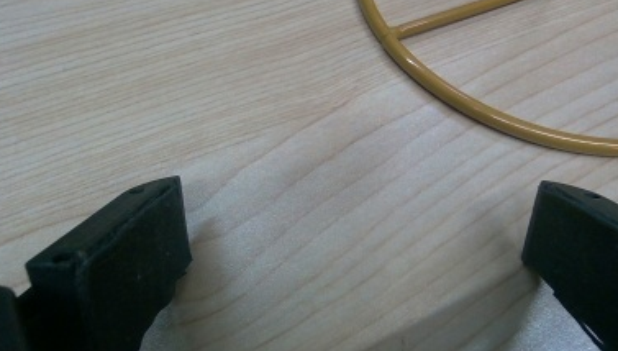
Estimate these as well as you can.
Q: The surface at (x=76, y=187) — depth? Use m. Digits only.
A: 0.118
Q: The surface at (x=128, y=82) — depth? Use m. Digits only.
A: 0.135
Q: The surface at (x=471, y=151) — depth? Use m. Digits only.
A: 0.120
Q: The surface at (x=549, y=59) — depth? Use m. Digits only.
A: 0.134
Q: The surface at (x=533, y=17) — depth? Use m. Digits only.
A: 0.141
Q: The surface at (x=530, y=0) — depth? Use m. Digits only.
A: 0.147
